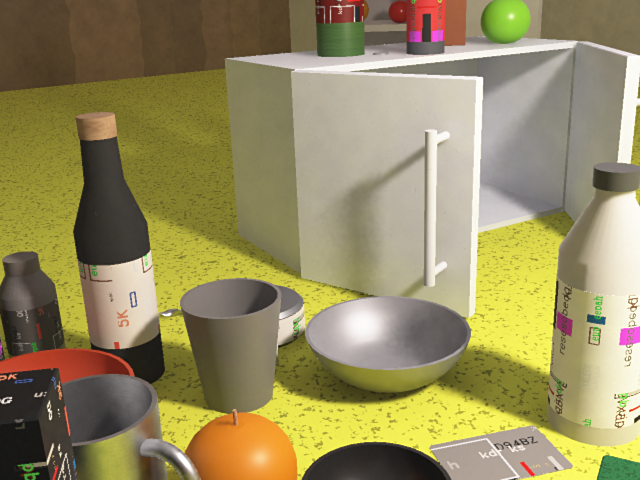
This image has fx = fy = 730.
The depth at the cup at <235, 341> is 21.9 inches.
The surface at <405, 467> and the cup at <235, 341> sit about 6.3 inches from each other.
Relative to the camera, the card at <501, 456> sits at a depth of 20.5 inches.
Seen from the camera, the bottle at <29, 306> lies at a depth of 25.5 inches.
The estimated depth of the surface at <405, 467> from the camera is 18.9 inches.
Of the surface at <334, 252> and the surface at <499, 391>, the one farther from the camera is the surface at <334, 252>.
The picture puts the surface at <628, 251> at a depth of 19.1 inches.
